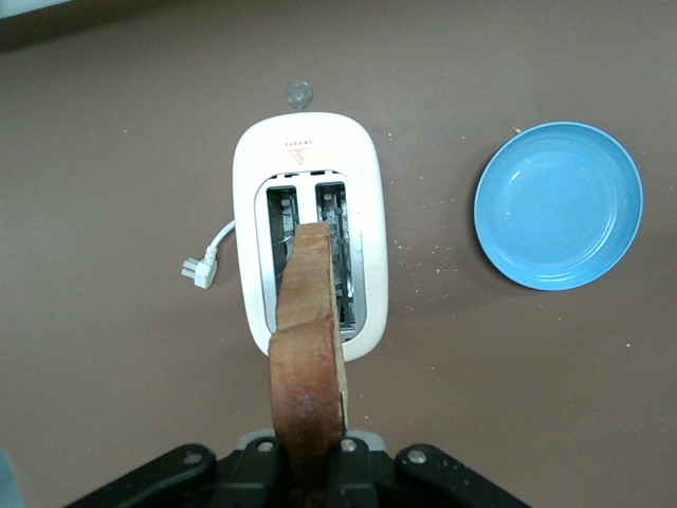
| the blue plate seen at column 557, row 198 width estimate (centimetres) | 19.5 |
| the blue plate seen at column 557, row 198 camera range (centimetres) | 49.6 |
